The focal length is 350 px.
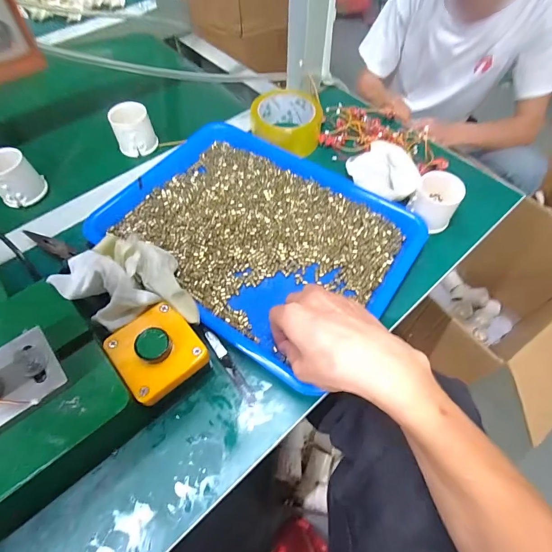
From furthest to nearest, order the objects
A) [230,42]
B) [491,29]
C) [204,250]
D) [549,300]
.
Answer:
[230,42]
[549,300]
[491,29]
[204,250]

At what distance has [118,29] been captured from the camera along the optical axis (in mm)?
659

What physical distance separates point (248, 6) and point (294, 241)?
1.168 m

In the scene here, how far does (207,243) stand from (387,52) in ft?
2.845

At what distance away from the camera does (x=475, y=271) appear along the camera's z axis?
1048mm

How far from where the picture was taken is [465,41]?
841 mm

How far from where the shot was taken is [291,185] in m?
0.455

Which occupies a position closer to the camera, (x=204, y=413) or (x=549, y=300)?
(x=204, y=413)

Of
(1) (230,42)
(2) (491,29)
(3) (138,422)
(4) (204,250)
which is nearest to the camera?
(3) (138,422)

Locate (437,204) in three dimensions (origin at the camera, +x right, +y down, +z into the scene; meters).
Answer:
(0.192, -0.085, 0.415)

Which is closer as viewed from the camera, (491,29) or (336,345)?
(336,345)

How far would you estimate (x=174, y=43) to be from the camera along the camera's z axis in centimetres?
80.6

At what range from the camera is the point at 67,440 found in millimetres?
258

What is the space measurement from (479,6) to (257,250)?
82.4 centimetres

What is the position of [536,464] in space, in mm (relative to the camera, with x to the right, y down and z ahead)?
(736, 532, 985)

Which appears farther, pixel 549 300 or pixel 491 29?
pixel 549 300

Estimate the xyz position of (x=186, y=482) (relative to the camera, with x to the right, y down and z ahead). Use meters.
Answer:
(-0.076, 0.176, 0.297)

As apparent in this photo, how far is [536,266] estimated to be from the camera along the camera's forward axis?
0.910 meters

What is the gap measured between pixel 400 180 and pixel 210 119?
2.275 ft

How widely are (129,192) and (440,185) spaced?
14.87 inches

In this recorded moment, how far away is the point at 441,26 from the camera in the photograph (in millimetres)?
844

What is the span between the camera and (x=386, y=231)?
1.360 ft

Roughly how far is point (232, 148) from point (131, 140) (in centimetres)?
13.7
